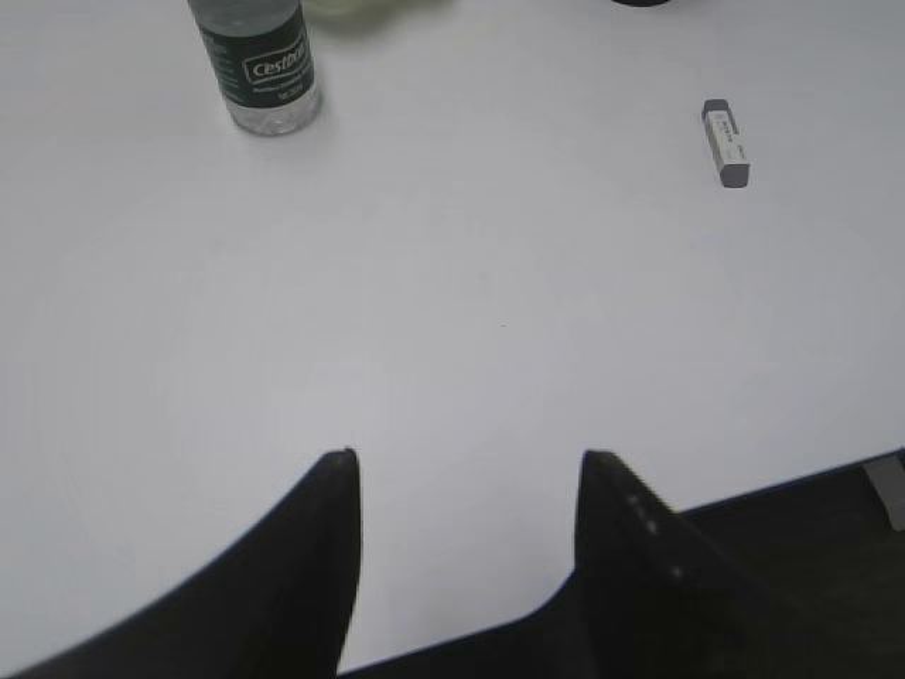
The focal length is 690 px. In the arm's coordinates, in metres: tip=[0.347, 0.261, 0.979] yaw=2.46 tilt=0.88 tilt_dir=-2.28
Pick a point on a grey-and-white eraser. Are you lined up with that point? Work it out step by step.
Grey-and-white eraser: at (721, 126)
Where the gripper would land if lowered vertically: (439, 625)
Offset right in the image ≈ 0.170 m
Offset up in the image ≈ 0.291 m
Image right, in the arm's axes = (cos(yaw), sin(yaw)) = (cos(2.46), sin(2.46)) = (-0.777, 0.630)
Image up, in the arm's axes = (-sin(yaw), cos(yaw)) = (-0.630, -0.777)
Move = offset right × image right + offset up × image up = 0.170 × (-0.777, 0.630) + 0.291 × (-0.630, -0.777) = (-0.315, -0.119) m
New position = tip + move = (0.347, 0.261) + (-0.315, -0.119) = (0.032, 0.142) m
Length of the move = √((-0.315)² + (-0.119)²) = 0.337 m
Lined up (within 0.02 m)? 0.337 ≥ 0.02, so no
